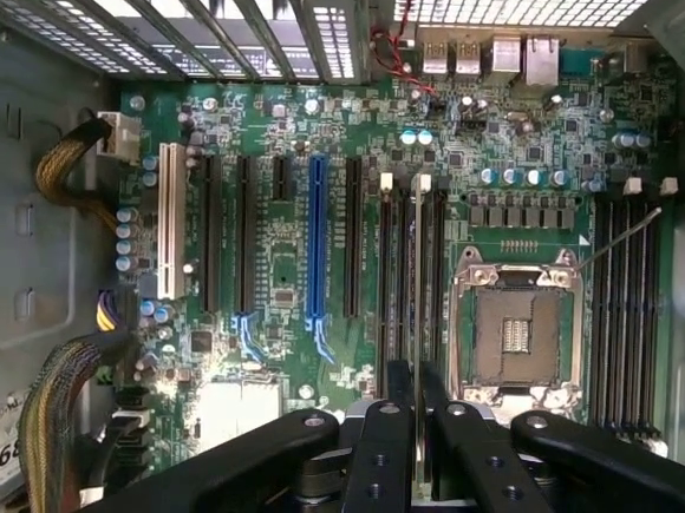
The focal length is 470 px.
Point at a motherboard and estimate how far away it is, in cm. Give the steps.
Location: (273, 289)
Edges: (119, 279), (670, 235)
Size in the image = sqrt((670 - 119)^2 + (279 - 235)^2) = 553 px
Physical size ≈ 32.0 cm
Distance = focal length * physical size / size in the image = 470 * 32.0 / 553 = 27.2 cm
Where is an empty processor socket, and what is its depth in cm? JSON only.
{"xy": [516, 329], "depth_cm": 26.8}
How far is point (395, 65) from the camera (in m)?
0.26
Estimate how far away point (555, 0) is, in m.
0.20
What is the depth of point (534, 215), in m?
0.26
